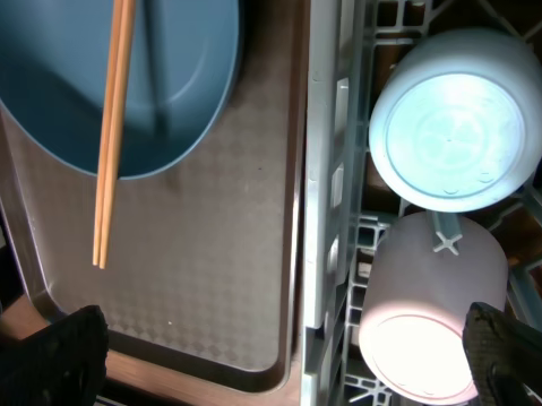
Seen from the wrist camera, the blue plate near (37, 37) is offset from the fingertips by 18.0 centimeters left.
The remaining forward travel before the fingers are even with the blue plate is 22.4 centimeters.
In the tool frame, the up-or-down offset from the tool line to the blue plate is 6.9 centimeters up.
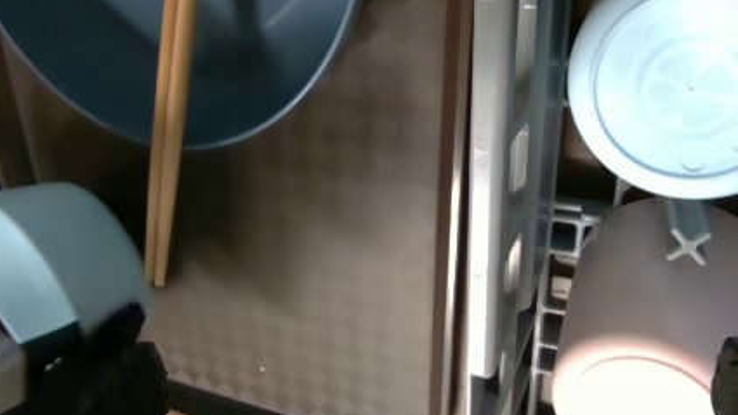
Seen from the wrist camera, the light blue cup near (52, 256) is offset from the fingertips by 17.8 centimeters left.
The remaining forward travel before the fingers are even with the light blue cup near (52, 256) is 15.3 centimeters.
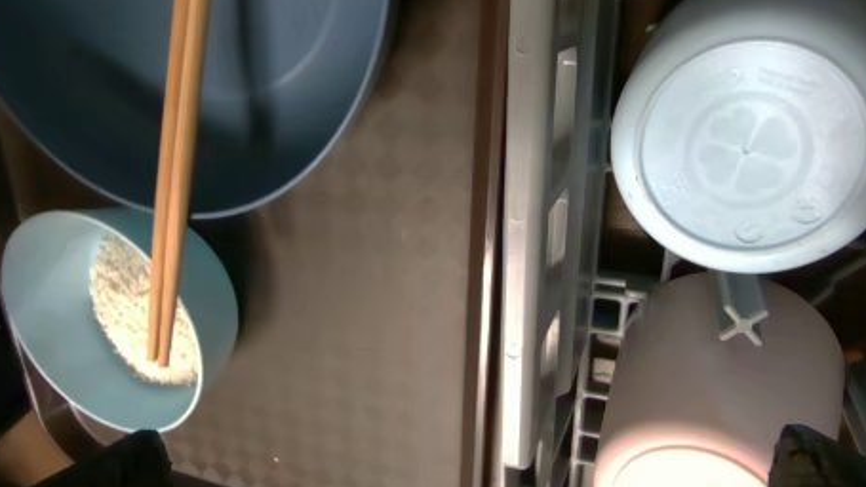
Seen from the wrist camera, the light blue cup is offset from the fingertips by 19.6 centimeters left.
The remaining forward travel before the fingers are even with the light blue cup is 20.2 centimeters.
